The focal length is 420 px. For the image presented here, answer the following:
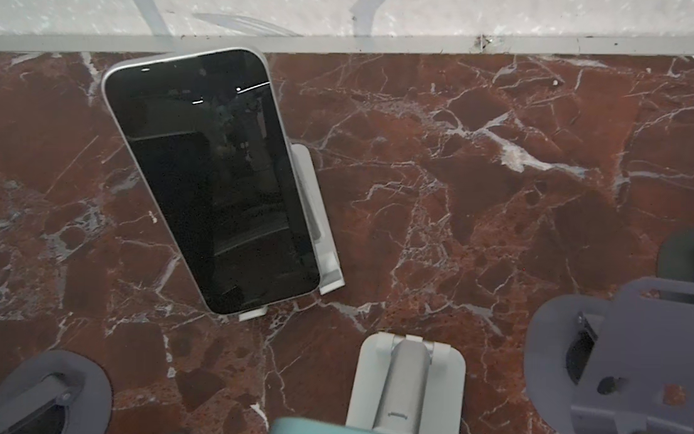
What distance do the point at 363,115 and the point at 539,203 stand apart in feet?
0.511

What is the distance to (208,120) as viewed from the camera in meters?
0.213

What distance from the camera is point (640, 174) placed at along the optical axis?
0.954 ft

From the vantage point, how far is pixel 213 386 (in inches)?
11.26

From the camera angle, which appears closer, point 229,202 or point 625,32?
point 229,202

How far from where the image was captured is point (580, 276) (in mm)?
269

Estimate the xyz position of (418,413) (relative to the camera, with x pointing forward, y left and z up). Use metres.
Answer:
(0.205, -0.036, -0.090)

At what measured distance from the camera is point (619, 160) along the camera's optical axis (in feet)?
0.979

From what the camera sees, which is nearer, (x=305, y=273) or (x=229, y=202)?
(x=229, y=202)

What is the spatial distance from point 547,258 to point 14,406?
0.336 meters

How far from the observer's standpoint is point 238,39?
0.431 metres

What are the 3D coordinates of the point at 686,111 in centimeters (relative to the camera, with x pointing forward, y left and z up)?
(30.5, -27.3, 7.9)

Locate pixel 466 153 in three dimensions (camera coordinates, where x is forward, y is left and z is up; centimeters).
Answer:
(32.3, -9.5, 4.7)

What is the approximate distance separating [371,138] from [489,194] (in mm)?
103

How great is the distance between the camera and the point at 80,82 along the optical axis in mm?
419

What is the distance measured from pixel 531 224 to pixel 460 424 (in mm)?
134

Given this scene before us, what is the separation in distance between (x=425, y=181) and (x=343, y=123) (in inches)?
3.37

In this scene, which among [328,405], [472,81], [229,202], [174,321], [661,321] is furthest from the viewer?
[472,81]

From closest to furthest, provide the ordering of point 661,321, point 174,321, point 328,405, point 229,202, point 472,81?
point 661,321 → point 229,202 → point 328,405 → point 174,321 → point 472,81

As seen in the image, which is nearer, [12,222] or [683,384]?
[683,384]

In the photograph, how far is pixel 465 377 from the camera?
25.9 centimetres

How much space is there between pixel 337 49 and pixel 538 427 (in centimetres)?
33.3

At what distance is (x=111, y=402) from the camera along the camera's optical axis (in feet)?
0.959
